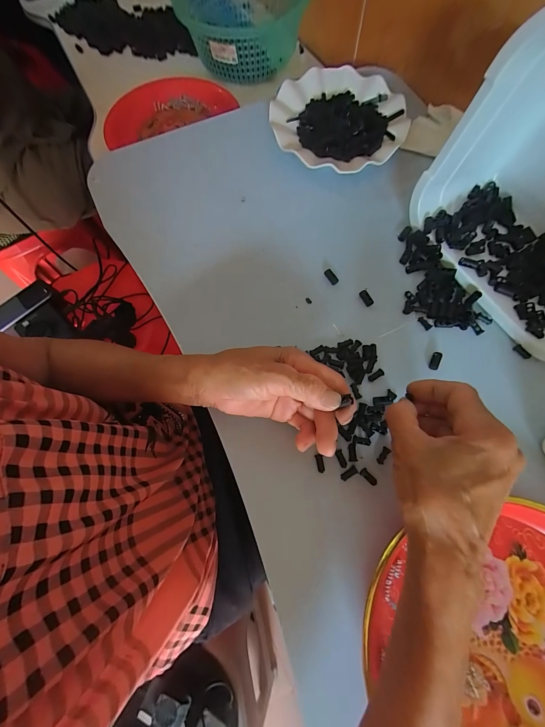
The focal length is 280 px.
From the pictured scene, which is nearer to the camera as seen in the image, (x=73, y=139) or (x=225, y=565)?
(x=225, y=565)

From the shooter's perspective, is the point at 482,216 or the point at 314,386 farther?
the point at 482,216

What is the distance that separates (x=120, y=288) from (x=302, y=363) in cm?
62.3

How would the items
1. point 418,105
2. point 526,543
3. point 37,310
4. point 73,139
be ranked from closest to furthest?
point 526,543 → point 418,105 → point 37,310 → point 73,139

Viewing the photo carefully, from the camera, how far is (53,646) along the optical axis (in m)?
0.156

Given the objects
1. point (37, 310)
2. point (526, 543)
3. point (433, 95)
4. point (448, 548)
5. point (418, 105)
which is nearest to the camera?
point (448, 548)

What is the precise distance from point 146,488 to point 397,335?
29.7 cm

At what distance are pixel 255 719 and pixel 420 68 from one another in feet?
3.943

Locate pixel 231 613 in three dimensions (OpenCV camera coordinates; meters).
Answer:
(-0.055, 0.333, 0.377)

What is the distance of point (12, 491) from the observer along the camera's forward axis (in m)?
0.161

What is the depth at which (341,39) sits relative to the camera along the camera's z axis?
0.523 metres

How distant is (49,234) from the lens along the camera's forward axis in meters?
0.805

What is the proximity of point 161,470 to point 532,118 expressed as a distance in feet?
1.696

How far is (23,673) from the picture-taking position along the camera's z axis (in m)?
0.139

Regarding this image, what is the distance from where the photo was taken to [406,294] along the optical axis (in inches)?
12.68

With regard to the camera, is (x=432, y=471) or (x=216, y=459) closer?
(x=432, y=471)

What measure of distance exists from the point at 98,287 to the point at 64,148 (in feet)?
1.075

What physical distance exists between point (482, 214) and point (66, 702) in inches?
21.32

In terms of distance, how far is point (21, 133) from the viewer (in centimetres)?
61.0

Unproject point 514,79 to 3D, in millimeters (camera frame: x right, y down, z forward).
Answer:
(197, -231, 230)

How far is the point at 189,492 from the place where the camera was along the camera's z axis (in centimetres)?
34.9

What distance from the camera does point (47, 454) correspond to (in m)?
0.193

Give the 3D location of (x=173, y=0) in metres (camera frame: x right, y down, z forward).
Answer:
(-0.235, -0.864, 0.674)
